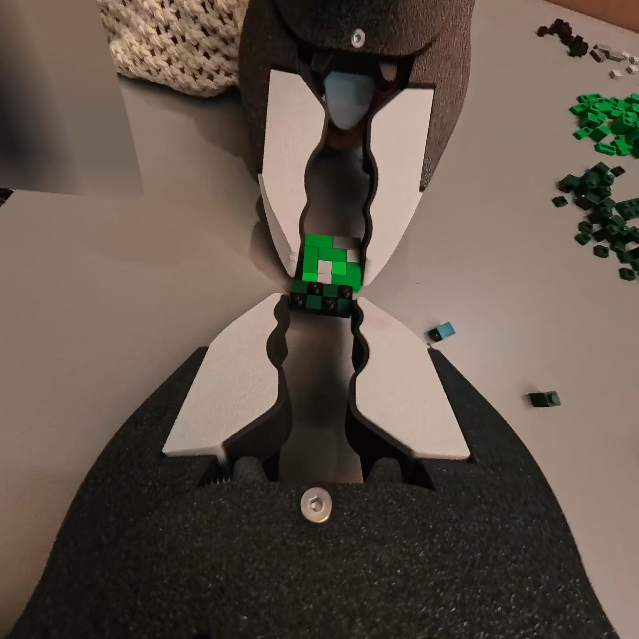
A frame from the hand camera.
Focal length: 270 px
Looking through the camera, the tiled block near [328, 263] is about 15.0 centimetres away.
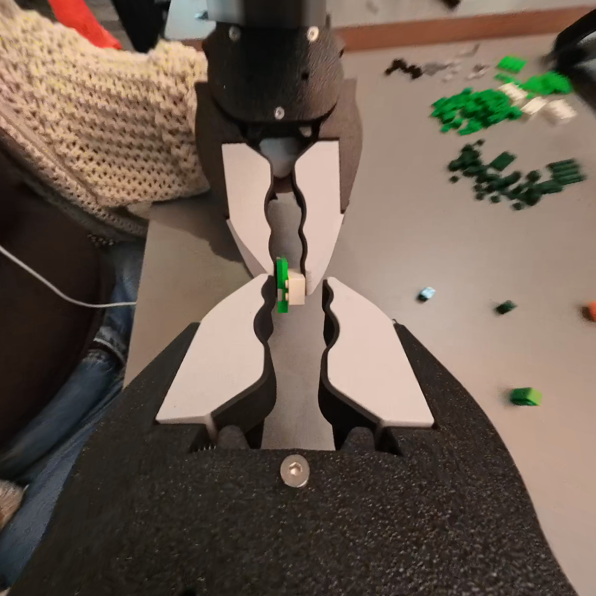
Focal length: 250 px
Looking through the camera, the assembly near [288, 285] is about 14.5 centimetres away.
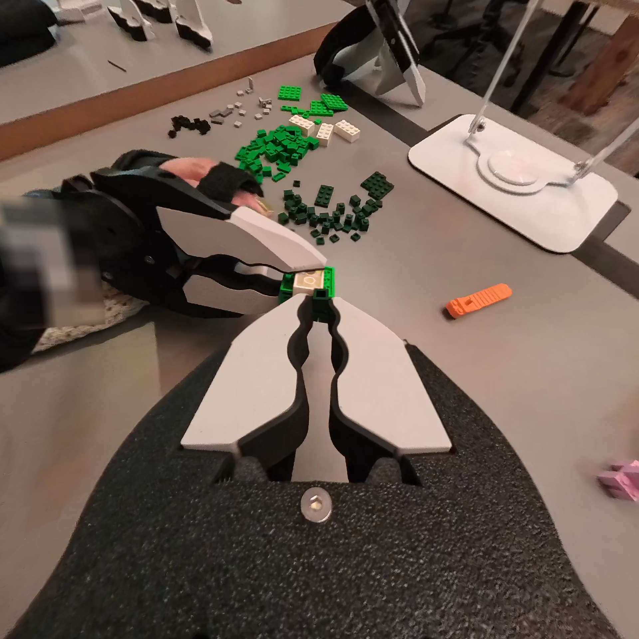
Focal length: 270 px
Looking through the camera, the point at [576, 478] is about 19.6 centimetres away.
